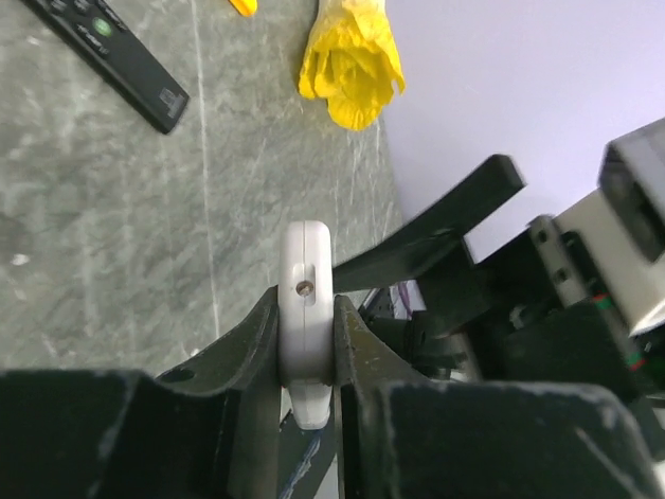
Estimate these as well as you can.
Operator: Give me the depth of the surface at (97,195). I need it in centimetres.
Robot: 25.8 centimetres.
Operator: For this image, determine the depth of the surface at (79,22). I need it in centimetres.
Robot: 23.5 centimetres.
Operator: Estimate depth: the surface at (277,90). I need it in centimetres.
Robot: 43.2 centimetres.
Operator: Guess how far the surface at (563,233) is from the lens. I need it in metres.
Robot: 0.190 metres.
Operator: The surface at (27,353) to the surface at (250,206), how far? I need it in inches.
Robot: 8.4 inches.
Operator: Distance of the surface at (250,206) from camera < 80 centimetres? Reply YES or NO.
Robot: YES.
